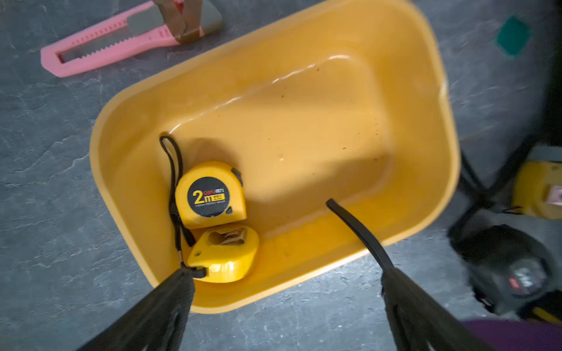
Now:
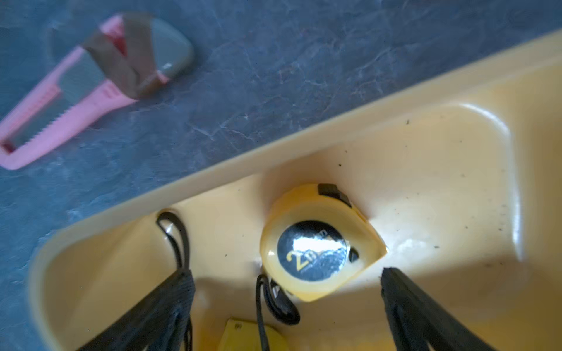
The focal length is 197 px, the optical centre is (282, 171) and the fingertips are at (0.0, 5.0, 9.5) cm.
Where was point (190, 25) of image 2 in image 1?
[223, 8]
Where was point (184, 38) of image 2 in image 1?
[219, 12]
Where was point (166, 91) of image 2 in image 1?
[197, 43]
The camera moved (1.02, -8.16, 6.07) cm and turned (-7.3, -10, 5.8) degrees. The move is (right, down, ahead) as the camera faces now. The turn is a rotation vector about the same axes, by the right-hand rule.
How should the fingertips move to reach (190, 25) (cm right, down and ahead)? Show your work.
Match in image 1: (223, 8)
Lens distortion: small, but non-square pixels can throw off triangulation
Depth by eye ≈ 10.5 cm
Right of the camera ≈ -4.9 cm
Down from the camera ≈ -7.4 cm
Offset = (right, down, depth) − fingertips = (-4.9, -7.4, 10.5) − (0.0, 5.0, 9.5) = (-4.9, -12.4, 1.0) cm
Between the fingers? no
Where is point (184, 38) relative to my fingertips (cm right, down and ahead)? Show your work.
Match in image 1: (219, 12)
Lens distortion: small, but non-square pixels can throw off triangulation
Depth by eye ≈ 9.7 cm
Right of the camera ≈ -4.8 cm
Down from the camera ≈ -6.2 cm
Offset = (right, down, depth) − fingertips = (-4.8, -6.2, 9.7) − (0.0, 5.0, 9.5) = (-4.8, -11.2, 0.2) cm
Between the fingers? no
